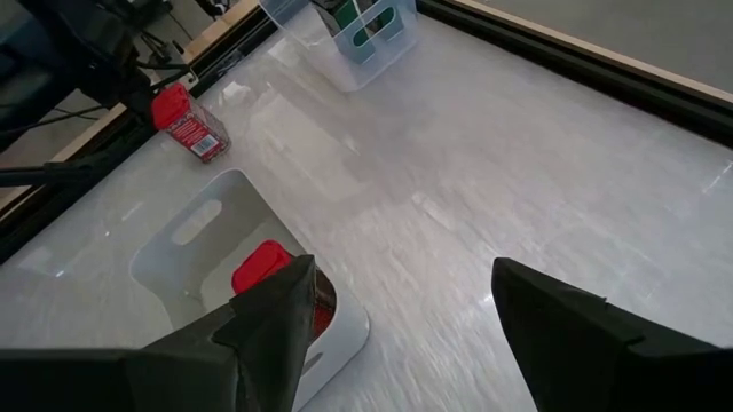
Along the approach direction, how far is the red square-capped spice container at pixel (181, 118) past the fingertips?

approximately 14.1 in

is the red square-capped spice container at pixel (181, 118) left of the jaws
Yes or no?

yes

